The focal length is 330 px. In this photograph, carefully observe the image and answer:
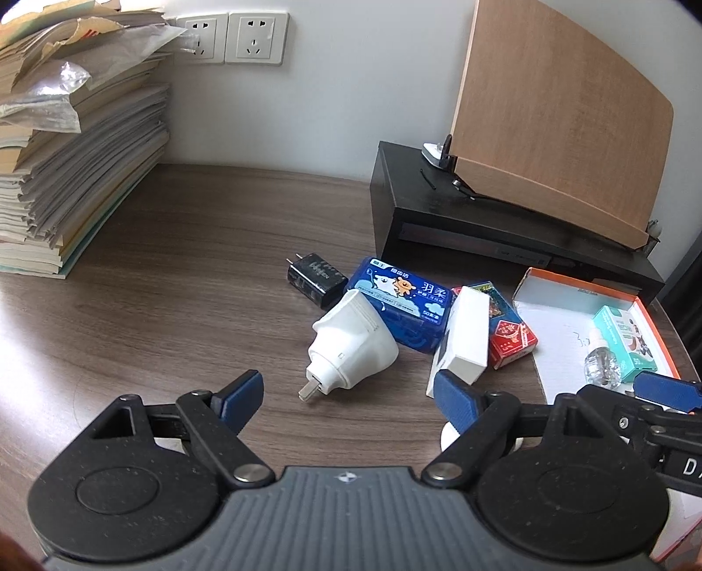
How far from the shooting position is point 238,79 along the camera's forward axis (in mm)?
371

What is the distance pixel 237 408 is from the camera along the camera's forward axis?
10.8 centimetres

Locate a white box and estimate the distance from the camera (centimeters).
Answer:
[462, 338], 21.7 centimeters

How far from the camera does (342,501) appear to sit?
0.171 feet

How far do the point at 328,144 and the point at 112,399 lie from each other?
42.7 cm

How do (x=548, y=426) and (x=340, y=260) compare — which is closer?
(x=548, y=426)

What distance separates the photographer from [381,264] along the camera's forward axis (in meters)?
0.295

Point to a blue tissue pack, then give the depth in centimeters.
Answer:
[404, 302], 26.6 centimeters

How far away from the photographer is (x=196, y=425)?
77 mm

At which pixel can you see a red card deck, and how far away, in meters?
(511, 333), 0.284 meters

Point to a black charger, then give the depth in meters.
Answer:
[314, 276], 0.286 meters

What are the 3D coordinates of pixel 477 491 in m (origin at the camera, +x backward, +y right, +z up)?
(-0.053, 0.025, -0.038)

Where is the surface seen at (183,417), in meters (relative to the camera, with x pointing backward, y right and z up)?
(-0.082, -0.048, -0.034)

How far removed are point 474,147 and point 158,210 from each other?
1.270 feet

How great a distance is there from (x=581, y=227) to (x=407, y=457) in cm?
37.4

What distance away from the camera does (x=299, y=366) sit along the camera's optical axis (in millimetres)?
246

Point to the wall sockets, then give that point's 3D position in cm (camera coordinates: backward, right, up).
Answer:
[254, 39], at (-32.6, -12.8, 35.3)

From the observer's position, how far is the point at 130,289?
0.262 metres

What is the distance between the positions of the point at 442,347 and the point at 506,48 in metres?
0.333

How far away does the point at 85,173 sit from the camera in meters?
0.247

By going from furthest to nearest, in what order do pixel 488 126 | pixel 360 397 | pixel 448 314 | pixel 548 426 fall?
pixel 488 126 > pixel 448 314 > pixel 360 397 > pixel 548 426

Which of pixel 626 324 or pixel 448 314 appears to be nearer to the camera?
pixel 448 314
